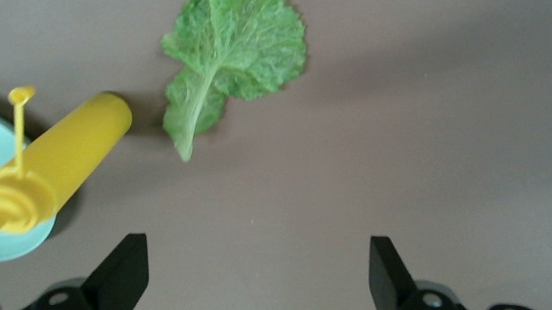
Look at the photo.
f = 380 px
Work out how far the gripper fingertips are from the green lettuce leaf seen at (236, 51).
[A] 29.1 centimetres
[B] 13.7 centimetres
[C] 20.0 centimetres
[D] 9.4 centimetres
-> [C] 20.0 centimetres
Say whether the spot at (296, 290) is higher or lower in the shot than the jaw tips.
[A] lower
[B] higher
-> [A] lower
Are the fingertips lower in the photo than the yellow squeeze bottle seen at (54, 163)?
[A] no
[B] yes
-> [B] yes
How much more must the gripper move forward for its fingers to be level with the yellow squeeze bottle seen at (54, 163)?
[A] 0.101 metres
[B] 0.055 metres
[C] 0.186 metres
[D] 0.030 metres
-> [A] 0.101 metres
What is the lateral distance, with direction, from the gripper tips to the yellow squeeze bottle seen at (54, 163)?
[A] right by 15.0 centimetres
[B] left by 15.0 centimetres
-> [B] left by 15.0 centimetres
